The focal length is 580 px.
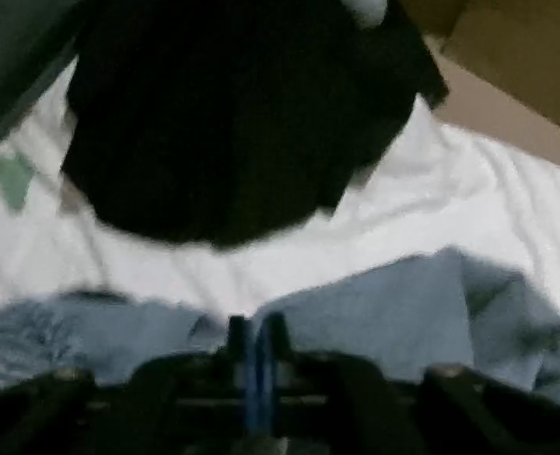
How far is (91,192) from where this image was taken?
0.408 meters

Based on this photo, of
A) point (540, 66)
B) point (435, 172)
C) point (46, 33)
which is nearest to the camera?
point (46, 33)

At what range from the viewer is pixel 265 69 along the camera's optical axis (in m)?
0.415

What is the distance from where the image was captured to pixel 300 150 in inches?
16.49

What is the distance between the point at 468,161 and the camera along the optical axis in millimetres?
524

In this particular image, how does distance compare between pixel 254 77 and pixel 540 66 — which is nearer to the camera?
pixel 254 77

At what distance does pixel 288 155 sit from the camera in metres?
0.416

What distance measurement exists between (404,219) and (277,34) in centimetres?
17.9

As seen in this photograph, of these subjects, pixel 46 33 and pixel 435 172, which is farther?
pixel 435 172

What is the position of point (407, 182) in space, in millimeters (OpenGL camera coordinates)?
(108, 37, -474)

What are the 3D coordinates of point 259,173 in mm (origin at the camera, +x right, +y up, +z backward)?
(-15, 39, -410)

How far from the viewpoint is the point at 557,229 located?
1.626 feet

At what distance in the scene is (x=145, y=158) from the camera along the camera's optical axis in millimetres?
408

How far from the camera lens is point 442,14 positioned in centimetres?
64.3

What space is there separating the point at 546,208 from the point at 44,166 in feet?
1.477

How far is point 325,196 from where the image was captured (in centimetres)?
43.6

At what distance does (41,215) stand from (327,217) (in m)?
0.217

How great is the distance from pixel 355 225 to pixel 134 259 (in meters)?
0.169

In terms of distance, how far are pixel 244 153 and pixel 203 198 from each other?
0.044 metres

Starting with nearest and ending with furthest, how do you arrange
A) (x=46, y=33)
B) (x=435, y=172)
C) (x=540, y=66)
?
(x=46, y=33)
(x=435, y=172)
(x=540, y=66)

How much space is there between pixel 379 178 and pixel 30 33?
0.299 meters

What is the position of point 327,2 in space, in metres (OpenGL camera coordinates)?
(0.039, 0.179, -0.433)
